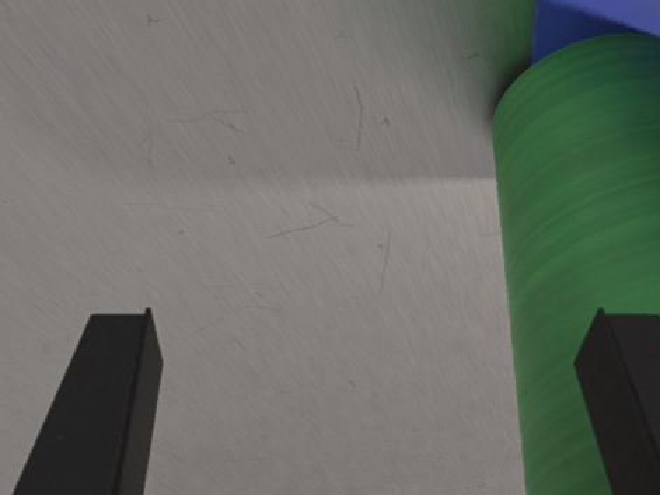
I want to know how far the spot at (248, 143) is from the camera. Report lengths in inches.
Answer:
Looks like 7.8 inches.
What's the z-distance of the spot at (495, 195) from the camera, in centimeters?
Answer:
I'd estimate 21.7 centimeters.
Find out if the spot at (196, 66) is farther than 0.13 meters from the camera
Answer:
yes
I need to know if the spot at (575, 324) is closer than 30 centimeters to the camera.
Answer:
yes
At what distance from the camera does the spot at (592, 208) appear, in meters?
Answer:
Depth: 0.141 meters.
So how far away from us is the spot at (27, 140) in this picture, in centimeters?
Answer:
Depth: 19.4 centimeters.
